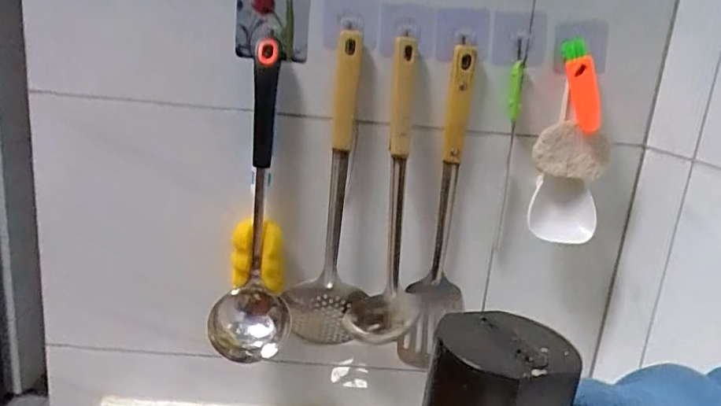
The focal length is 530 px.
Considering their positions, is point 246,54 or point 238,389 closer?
point 246,54

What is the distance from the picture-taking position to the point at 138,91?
0.568 meters

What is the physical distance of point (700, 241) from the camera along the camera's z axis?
0.553 m

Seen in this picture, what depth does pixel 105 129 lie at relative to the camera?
578 millimetres

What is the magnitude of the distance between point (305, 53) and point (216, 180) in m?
0.165

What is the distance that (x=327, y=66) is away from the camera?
0.531m

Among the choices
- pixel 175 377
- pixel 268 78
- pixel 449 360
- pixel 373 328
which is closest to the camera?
pixel 449 360

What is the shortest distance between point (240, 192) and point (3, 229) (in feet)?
4.921

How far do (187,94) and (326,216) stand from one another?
20.0 centimetres

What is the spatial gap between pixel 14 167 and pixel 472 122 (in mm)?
1575

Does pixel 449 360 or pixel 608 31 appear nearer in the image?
pixel 449 360

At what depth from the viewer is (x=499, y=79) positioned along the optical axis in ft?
1.853

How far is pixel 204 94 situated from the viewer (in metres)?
0.562

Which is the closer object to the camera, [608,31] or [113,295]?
[608,31]

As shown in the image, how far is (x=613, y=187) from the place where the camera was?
0.588 m

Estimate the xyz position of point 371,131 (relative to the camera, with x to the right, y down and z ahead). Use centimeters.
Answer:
(1.2, -8.4, 62.5)

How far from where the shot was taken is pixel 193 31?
1.792 ft

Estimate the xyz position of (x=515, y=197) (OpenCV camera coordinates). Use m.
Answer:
(0.192, -0.006, 0.655)

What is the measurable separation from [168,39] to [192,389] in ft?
1.365

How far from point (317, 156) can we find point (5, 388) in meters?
1.842

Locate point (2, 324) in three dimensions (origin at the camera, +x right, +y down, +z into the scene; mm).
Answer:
(-1205, 410, 1789)

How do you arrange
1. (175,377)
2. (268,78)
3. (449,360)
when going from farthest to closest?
(175,377)
(268,78)
(449,360)

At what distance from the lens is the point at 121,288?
2.075 feet
